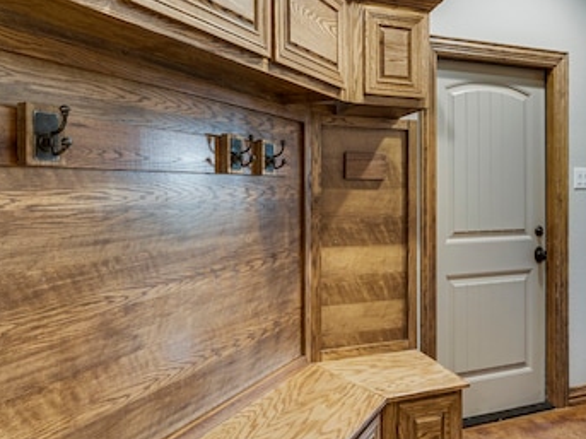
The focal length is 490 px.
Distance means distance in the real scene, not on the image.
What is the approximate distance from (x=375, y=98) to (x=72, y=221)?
1155 mm

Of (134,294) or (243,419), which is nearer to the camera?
(134,294)

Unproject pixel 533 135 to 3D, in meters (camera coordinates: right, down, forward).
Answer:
(1.33, -0.46, 2.50)

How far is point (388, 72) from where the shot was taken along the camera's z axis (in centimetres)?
189

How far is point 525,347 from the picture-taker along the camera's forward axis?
2.59 meters

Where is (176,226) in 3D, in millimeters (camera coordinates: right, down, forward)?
(-321, 13, 1486)

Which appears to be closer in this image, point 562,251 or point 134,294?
point 134,294

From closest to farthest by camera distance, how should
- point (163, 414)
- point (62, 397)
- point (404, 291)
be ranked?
1. point (62, 397)
2. point (163, 414)
3. point (404, 291)

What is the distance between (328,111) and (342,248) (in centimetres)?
61

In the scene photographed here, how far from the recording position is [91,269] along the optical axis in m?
1.27

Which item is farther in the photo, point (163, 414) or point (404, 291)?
point (404, 291)

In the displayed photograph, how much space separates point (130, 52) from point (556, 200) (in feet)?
7.22

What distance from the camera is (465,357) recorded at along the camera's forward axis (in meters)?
2.51

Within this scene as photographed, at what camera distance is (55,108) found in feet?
3.80

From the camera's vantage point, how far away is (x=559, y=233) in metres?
2.47

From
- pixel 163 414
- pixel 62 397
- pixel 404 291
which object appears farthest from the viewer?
pixel 404 291

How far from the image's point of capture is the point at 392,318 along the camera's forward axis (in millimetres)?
2279

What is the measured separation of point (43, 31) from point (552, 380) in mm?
2776

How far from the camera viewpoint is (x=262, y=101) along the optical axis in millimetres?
1776

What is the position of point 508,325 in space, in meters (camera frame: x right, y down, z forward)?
(1.18, 0.58, 2.56)

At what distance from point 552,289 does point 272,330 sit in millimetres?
1617

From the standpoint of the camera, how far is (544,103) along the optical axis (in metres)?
2.50

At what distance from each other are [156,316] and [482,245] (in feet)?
5.68
